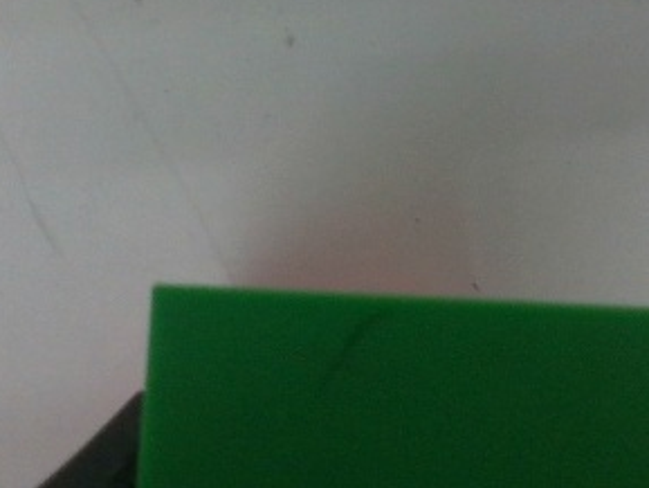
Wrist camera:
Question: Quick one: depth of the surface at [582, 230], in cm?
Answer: Its depth is about 19.6 centimeters.

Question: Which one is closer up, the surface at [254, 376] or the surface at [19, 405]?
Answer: I'd say the surface at [254, 376].

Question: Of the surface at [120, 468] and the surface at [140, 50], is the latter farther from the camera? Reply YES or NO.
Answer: YES

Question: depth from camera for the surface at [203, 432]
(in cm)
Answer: Somewhere near 9.6 centimeters.

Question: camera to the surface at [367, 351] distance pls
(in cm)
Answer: About 9.7 centimeters.

